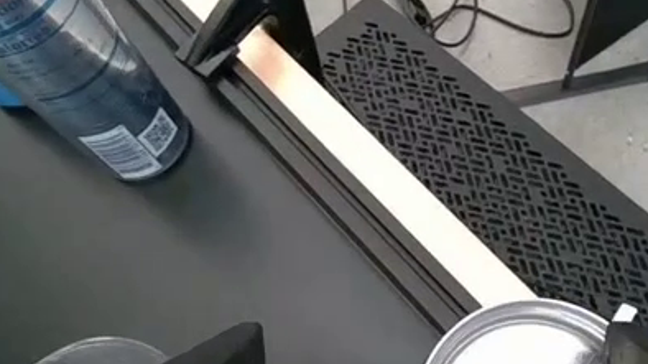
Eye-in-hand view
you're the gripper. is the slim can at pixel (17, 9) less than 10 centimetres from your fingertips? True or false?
false
